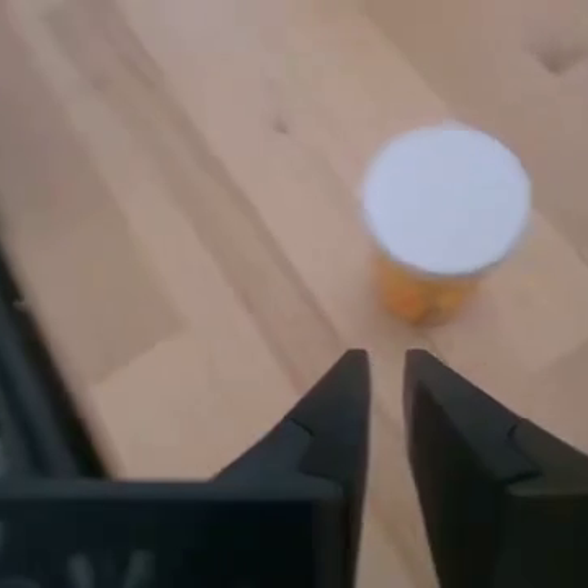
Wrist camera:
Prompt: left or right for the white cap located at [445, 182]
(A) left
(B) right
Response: (B) right

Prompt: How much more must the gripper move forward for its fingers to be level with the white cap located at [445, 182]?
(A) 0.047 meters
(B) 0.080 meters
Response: (A) 0.047 meters

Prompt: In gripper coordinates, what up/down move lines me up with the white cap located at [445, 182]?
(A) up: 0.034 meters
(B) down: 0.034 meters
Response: (A) up: 0.034 meters

